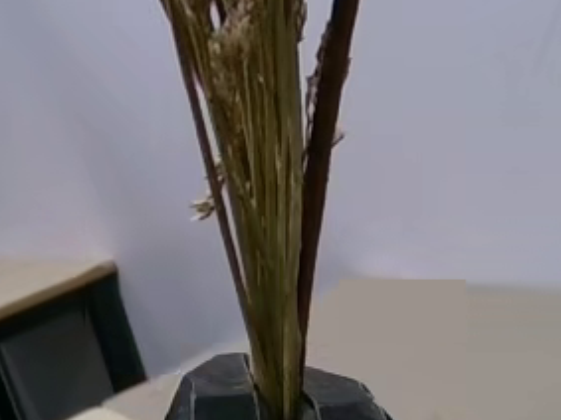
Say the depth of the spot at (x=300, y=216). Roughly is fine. ~3 inches
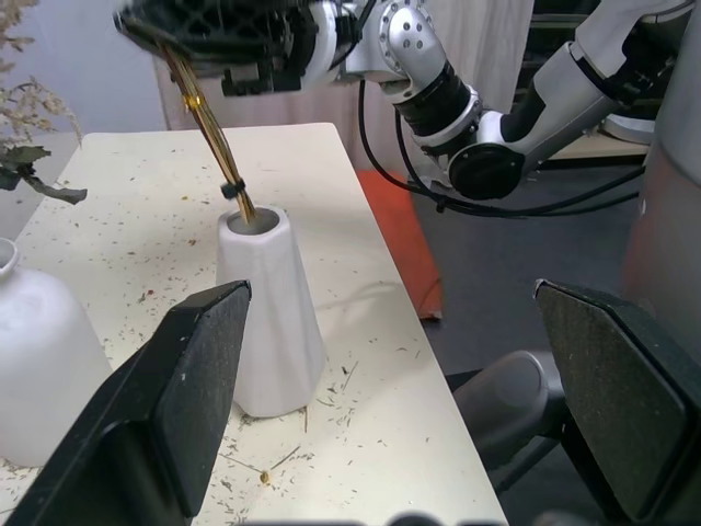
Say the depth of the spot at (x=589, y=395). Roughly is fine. ~3 inches
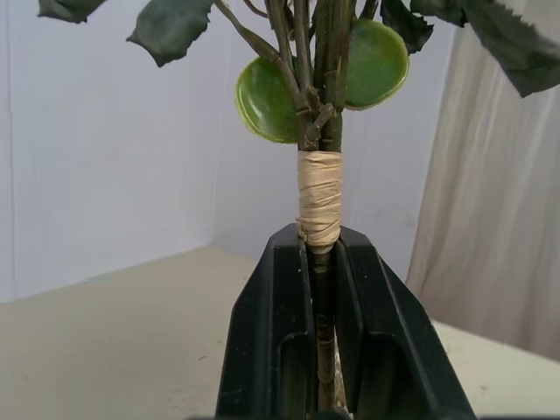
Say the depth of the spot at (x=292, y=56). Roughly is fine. ~4 inches
